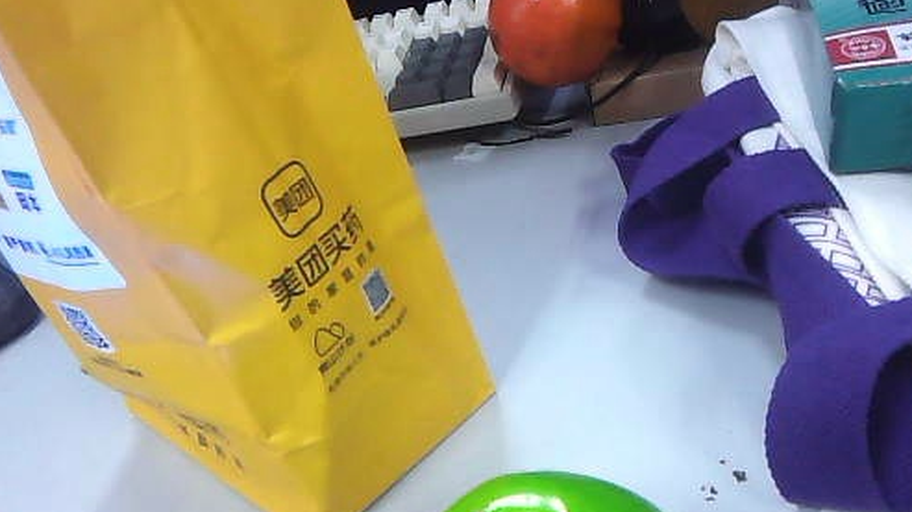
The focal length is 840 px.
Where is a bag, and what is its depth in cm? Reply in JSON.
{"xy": [113, 28], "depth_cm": 20.6}
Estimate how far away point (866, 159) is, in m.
0.28
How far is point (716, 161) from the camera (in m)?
0.34
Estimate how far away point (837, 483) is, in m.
0.24
